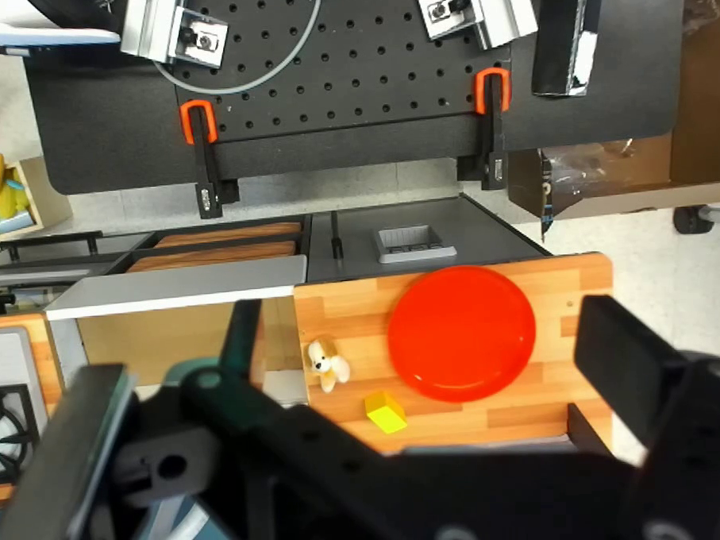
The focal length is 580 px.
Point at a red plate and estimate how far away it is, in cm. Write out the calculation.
Location: (460, 333)
Endpoints: (386, 335), (536, 335)
Apparent span = 536 − 386 = 150 px
Physical span ≈ 18.4 cm
Distance from the camera = focal length × physical span ÷ apparent span = 580 × 18.4 ÷ 150 = 71.1 cm
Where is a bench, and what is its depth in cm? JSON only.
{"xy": [559, 285], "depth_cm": 71.3}
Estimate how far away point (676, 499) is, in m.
0.08
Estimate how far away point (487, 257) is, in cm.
75.8
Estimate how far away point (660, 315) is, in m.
1.37
